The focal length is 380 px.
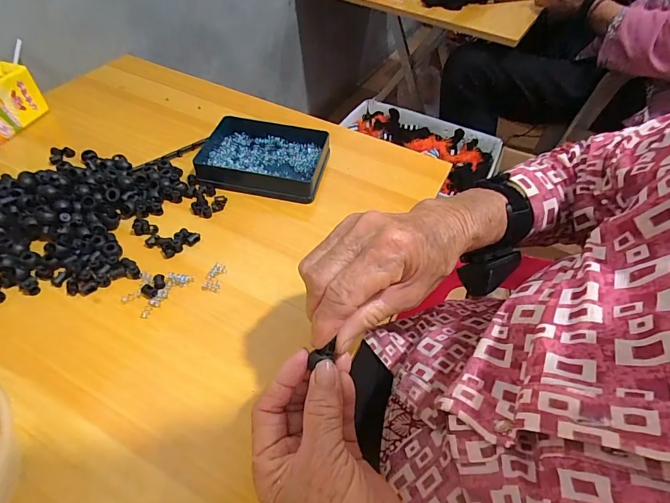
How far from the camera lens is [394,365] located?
0.40m

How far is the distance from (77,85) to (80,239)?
13.65 inches

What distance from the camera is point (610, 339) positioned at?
21.2 cm

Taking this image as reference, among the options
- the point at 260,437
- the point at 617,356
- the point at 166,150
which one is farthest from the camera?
the point at 166,150

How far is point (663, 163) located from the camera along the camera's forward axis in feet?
0.83

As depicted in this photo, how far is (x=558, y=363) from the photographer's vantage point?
0.21 m

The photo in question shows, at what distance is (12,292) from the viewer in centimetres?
35.4

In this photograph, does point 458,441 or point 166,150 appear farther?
point 166,150

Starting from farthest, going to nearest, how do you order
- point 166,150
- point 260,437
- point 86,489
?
1. point 166,150
2. point 86,489
3. point 260,437

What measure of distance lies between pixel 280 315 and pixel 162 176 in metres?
0.24

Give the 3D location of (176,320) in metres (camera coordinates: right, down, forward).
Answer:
(-0.145, 0.063, 0.349)

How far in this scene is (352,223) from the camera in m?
0.25

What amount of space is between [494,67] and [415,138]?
0.25 m

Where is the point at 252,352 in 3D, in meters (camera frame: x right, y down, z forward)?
(-0.072, 0.088, 0.331)

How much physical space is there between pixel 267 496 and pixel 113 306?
23.3 cm

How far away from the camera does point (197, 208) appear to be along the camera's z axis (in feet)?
1.42

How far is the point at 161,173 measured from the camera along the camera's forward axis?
46.0cm

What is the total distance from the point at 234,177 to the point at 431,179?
0.822 ft

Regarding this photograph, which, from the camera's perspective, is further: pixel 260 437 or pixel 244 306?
pixel 244 306

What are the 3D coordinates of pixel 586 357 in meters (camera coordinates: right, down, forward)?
(0.141, 0.059, 0.213)

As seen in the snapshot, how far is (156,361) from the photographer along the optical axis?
0.32 m

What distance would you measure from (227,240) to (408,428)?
0.26m

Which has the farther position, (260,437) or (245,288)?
(245,288)
